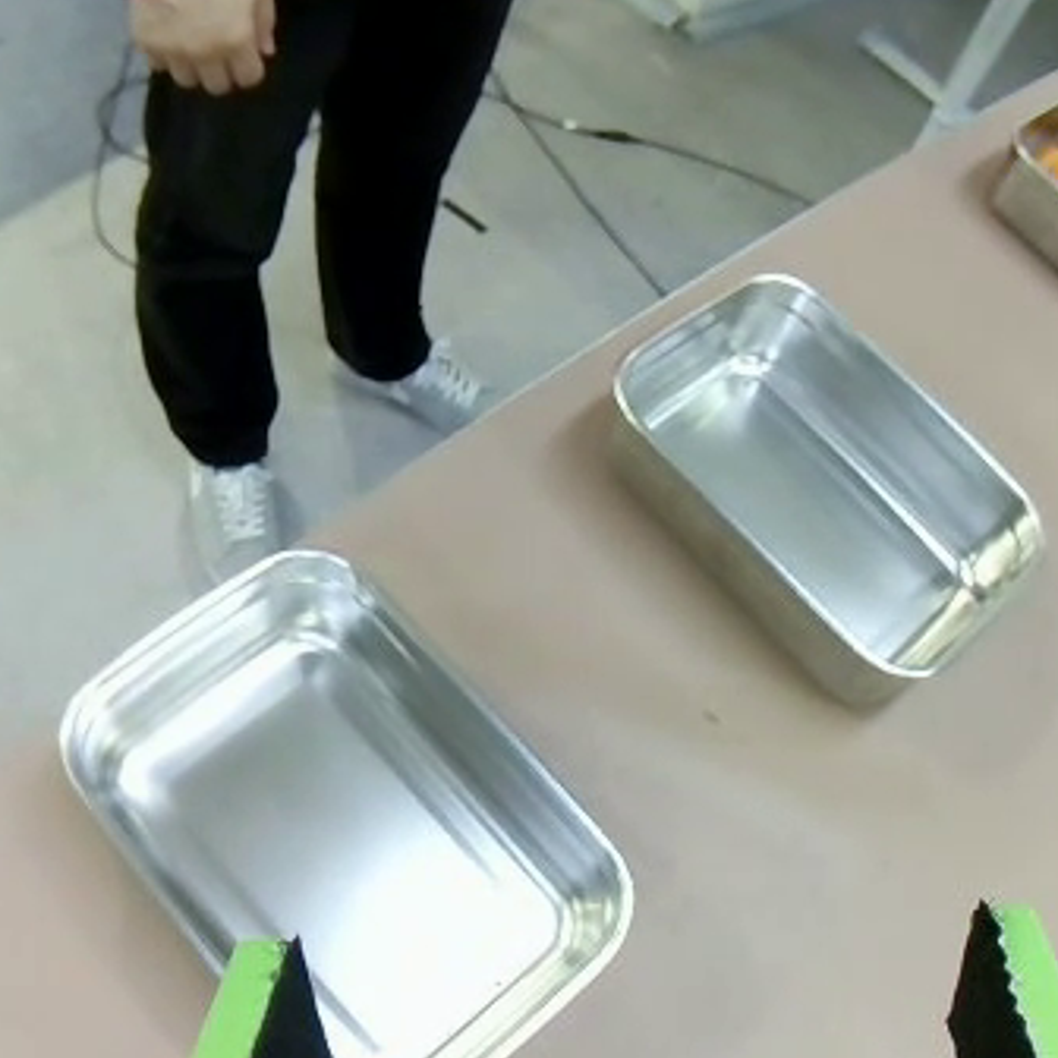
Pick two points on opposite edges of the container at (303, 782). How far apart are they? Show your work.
True span ≈ 13.3 cm
Edges: (203, 950), (487, 710)
Apparent span = √((487 - 203)² + (950 - 710)²) = 372 px
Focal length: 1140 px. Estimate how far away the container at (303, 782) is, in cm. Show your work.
Depth = focal length · true span / apparent span = 1140 · 13.3 / 372 = 40.8 cm
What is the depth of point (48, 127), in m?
1.678
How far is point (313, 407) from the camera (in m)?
1.559
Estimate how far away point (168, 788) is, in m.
0.416
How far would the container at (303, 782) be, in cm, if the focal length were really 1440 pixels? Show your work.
Depth = focal length · true span / apparent span = 1440 · 13.3 / 372 = 51.5 cm
